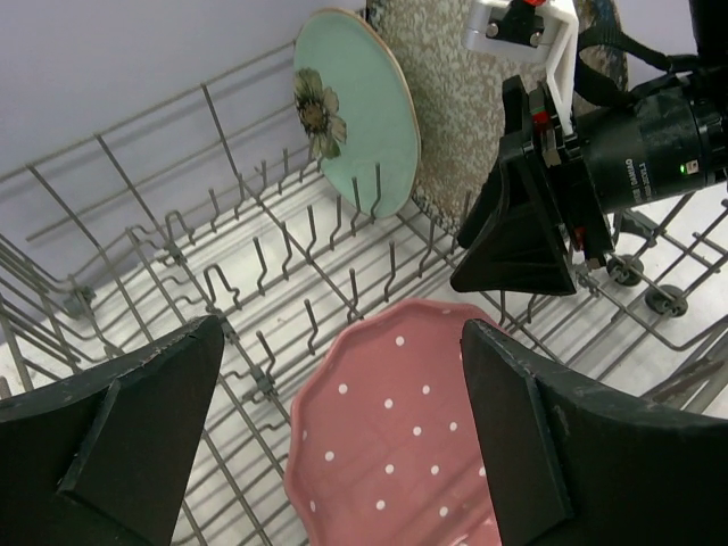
Depth-wise, of the point at (607,38) and the point at (362,127), the nearer is the point at (607,38).
The direct distance between the point at (372,506) and the point at (362,127) works out to 32.9 cm.
Looking through the camera, the point at (372,506) is about 29.7 cm away.
Between the point at (424,350) and the point at (362,216), the greater distance from the camera belongs to the point at (362,216).
The image puts the point at (516,56) at a depth of 20.4 cm.
Taking depth into account, the point at (516,56) and the point at (607,38) are 7.1 cm apart.
